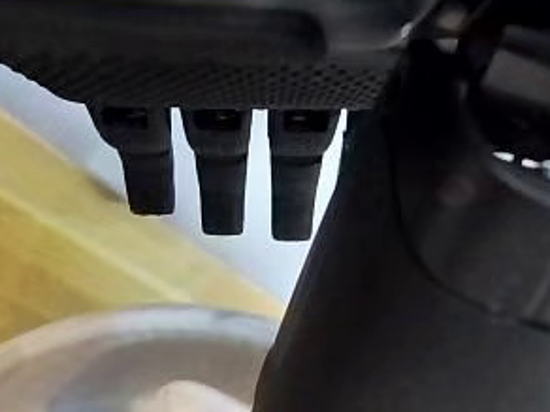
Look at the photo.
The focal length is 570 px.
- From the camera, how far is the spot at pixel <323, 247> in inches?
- 2.4in
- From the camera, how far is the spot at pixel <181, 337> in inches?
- 6.1in
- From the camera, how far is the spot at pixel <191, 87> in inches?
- 3.2in
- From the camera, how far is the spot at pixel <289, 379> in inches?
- 2.6in
